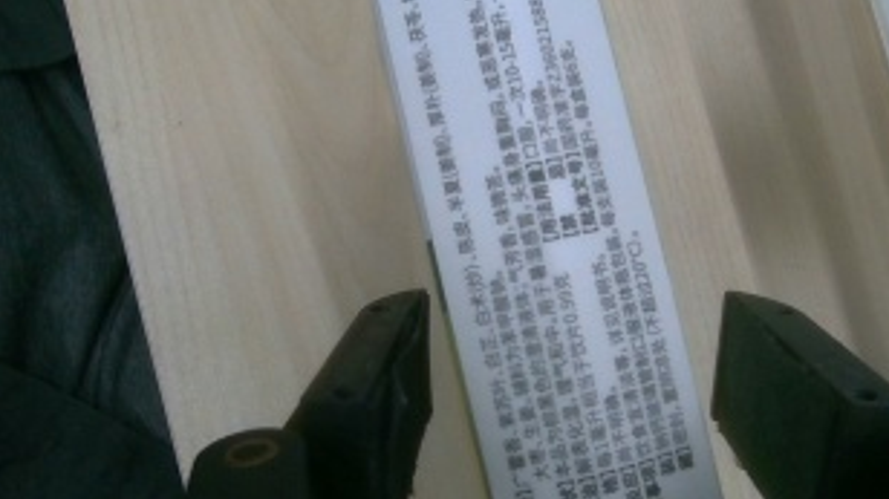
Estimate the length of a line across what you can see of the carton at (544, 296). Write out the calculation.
True size ≈ 2.6 cm
Opposite edges: (450, 319), (664, 269)
Size in pixels = √((664 - 450)² + (319 - 269)²) = 220 px
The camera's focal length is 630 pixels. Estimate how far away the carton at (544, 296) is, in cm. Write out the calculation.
Depth = focal length × true size / size in pixels = 630 × 2.6 / 220 = 7.4 cm
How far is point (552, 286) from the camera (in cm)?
7.4
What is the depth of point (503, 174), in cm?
7.5
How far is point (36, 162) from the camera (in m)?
0.25
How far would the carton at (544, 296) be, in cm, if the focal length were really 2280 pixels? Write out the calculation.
Depth = focal length × true size / size in pixels = 2280 × 2.6 / 220 = 26.9 cm
